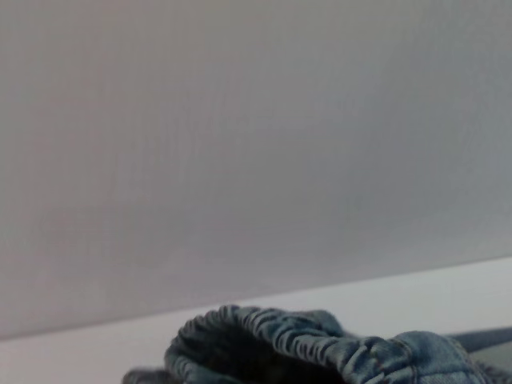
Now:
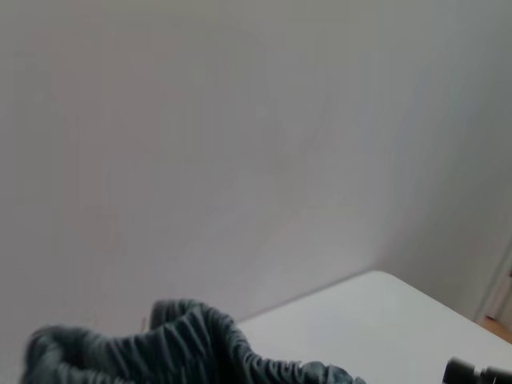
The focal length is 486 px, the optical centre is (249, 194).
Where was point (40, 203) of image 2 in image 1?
[414, 119]
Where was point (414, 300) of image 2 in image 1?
out of view
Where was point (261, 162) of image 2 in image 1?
out of view
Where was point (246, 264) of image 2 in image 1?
out of view
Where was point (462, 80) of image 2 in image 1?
out of view
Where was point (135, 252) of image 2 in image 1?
[466, 176]
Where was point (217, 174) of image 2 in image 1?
out of view
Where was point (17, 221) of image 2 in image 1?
[393, 133]
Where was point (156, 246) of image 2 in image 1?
[485, 174]
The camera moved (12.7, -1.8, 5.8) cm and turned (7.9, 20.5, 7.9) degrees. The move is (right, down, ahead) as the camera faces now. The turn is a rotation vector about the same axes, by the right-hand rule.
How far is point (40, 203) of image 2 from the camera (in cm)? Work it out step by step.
Same point in image 1: (414, 119)
Lens distortion: small
With the camera's turn undone = (414, 119) rotated by (-7.9, -20.5, -7.9) degrees = (227, 180)
Parallax in x = 227 - 40 = 187 px
Pixels from centre = 227 - 249 = -22 px
Depth = (focal length · move right - pixels from centre · move ahead) / parallax = (486 · 12.7 - (-22) · 5.8) / 187 = (6172.2 - (-127.6)) / 187 = 6299.8 / 187 = 33.7 cm
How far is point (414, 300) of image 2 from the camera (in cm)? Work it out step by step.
Same point in image 1: out of view, so can't triangulate
Estimated depth ≈ 68.6 cm
